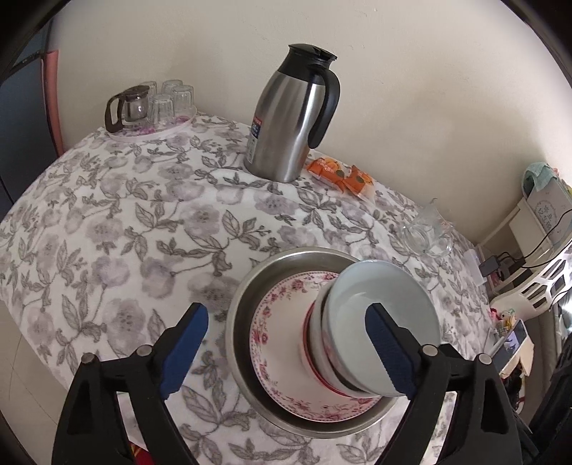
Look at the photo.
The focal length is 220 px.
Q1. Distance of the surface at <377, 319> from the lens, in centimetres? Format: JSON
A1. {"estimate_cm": 10}

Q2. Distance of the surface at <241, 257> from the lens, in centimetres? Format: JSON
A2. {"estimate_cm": 31}

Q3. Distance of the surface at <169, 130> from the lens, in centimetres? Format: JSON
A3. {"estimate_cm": 43}

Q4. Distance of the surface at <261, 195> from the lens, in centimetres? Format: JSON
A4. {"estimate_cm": 38}

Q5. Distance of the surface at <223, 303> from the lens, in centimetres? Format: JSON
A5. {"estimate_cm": 27}

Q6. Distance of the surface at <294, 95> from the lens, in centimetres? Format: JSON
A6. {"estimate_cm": 30}

